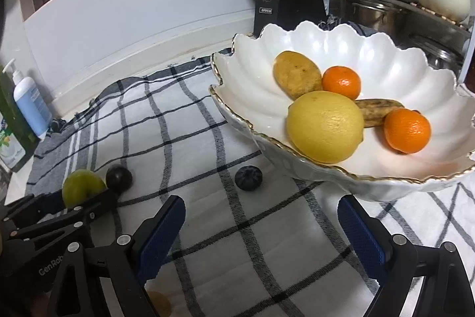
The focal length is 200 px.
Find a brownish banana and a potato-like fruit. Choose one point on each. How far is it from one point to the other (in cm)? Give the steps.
Brownish banana: pixel (377, 108), depth ~ 17.1 cm
Potato-like fruit: pixel (296, 74), depth ~ 21.4 cm
Difference in the image plane ~ 8.3 cm
Depth difference = 21.4 - 17.1 = 4.3 cm
Distance = sqrt(difference in the image plane**2 + depth difference**2) = sqrt(8.3**2 + 4.3**2) = 9.3 cm
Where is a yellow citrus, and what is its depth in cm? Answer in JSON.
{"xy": [324, 127], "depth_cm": 13.2}
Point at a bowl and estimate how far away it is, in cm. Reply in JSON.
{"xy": [374, 57], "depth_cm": 25.4}
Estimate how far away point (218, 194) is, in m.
0.158
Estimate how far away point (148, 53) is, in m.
0.348
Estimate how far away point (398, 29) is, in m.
0.371
